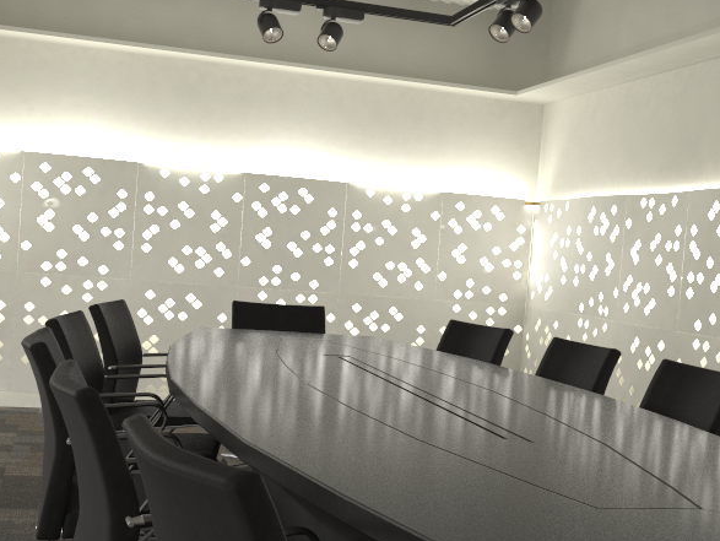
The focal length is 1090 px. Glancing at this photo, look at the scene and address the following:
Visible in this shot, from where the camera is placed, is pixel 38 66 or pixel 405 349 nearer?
pixel 405 349

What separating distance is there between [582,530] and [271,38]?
3628mm

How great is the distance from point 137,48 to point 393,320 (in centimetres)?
211

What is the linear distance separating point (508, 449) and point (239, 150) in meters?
4.55

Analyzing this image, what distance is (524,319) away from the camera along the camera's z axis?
6701 mm

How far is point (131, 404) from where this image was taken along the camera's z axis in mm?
2899

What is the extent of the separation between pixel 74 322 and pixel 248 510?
7.58ft

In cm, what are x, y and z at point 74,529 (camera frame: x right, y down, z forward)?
(-64, 58, 247)

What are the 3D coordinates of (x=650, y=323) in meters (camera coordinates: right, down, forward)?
(1.40, 0.25, 5.17)

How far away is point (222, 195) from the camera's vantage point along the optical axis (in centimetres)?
623

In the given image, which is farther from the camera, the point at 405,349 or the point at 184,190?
the point at 184,190

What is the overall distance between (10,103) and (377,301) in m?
2.32

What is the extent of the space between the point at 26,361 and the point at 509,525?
511 centimetres

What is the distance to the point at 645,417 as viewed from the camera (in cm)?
266

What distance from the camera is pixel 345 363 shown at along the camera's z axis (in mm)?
3434

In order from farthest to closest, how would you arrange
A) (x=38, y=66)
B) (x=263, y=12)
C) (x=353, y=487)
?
(x=38, y=66) → (x=263, y=12) → (x=353, y=487)

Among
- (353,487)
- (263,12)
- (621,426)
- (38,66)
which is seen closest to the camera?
(353,487)

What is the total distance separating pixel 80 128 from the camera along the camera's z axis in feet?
20.2

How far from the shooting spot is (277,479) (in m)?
1.80

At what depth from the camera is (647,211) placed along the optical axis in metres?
5.36

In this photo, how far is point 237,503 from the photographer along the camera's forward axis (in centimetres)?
120

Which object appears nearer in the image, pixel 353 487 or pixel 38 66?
pixel 353 487

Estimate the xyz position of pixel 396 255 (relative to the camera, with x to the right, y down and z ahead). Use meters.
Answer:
(0.22, -0.09, 6.48)
